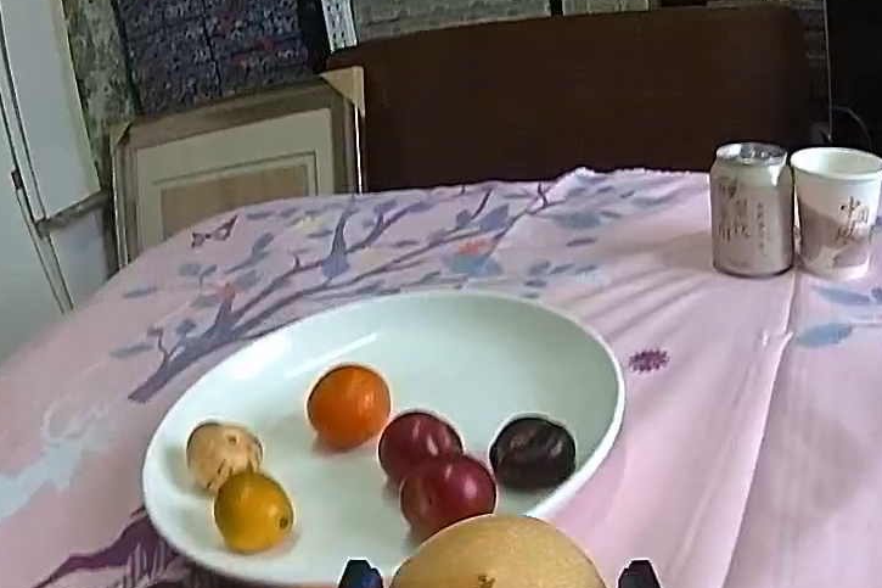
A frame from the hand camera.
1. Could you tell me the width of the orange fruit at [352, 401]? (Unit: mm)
Probably around 46 mm.
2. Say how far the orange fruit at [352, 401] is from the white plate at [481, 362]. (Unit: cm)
9.7 cm or so.
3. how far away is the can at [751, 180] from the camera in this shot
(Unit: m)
Depth: 0.503 m.
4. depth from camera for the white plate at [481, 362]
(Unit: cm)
I'd estimate 45.7 cm.
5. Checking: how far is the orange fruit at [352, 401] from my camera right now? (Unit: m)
It's 0.390 m away.
